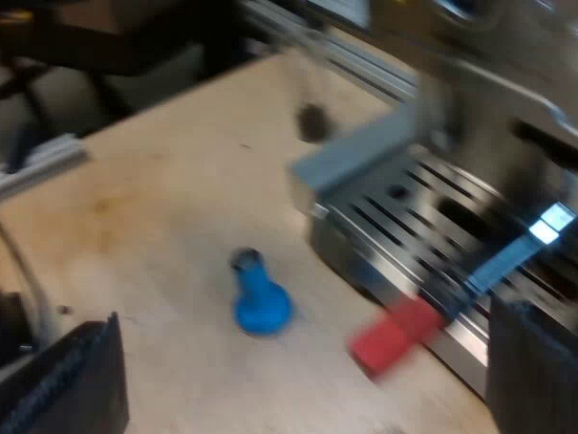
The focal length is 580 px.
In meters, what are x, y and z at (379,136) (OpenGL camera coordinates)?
(0.088, 0.078, -0.566)

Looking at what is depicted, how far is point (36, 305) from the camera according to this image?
54.8 centimetres

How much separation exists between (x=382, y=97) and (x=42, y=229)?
1.341 feet

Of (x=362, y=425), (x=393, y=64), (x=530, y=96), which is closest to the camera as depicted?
(x=530, y=96)

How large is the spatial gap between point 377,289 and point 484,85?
0.708 feet

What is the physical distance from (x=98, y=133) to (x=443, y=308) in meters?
0.519

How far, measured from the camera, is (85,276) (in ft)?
1.859

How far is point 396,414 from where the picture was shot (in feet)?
1.350

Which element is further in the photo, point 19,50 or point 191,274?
point 19,50

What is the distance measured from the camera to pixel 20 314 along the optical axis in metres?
0.527

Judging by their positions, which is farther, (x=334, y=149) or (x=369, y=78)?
(x=369, y=78)

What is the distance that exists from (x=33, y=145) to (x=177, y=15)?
22.00 inches

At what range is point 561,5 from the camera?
227 millimetres

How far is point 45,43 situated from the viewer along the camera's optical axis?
1.162m

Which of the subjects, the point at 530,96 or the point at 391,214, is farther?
the point at 391,214

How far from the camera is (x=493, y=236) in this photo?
442mm

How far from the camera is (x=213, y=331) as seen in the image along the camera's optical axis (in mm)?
493

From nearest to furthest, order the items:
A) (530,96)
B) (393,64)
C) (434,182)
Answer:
(530,96) < (434,182) < (393,64)

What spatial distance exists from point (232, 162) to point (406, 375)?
0.326 meters

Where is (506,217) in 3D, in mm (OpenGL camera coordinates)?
(170, 0, -454)

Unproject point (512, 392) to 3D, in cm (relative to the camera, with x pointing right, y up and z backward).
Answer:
(3.7, -2.9, -9.7)

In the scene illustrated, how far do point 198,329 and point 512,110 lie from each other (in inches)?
12.69

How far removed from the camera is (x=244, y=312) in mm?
478
